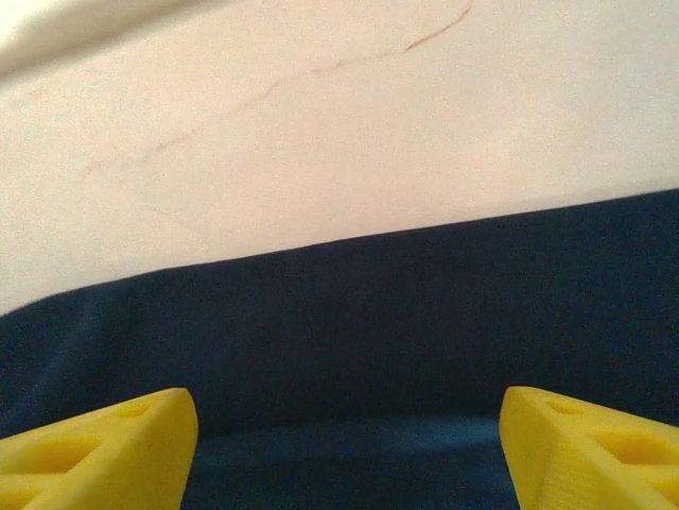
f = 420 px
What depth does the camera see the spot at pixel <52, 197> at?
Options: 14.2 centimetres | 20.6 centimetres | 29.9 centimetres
20.6 centimetres
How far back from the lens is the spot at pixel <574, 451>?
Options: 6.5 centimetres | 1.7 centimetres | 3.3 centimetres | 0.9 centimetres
6.5 centimetres
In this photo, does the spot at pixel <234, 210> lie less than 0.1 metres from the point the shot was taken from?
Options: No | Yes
No
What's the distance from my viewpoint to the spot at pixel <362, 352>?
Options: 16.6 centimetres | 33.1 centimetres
16.6 centimetres
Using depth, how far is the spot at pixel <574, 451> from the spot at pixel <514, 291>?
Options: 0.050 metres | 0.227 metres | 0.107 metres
0.107 metres
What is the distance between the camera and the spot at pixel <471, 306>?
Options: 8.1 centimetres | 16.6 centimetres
16.6 centimetres
